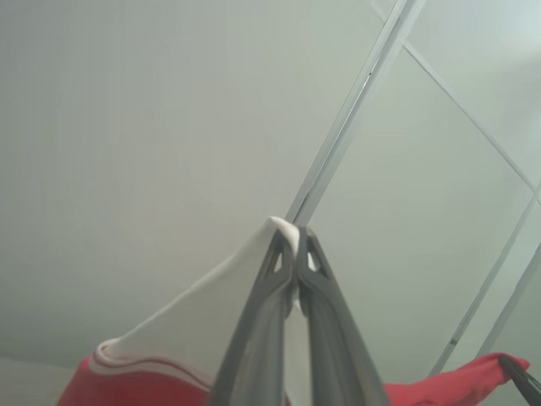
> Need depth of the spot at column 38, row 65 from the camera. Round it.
19 inches.
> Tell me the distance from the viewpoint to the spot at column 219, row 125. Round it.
24 inches.
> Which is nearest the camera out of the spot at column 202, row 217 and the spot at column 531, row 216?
The spot at column 202, row 217.
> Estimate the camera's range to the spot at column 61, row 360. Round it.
24 inches.
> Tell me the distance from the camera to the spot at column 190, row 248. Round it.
26 inches.
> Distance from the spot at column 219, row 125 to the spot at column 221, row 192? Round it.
6 inches.
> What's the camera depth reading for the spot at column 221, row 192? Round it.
26 inches.
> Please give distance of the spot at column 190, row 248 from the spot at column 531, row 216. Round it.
47 inches.
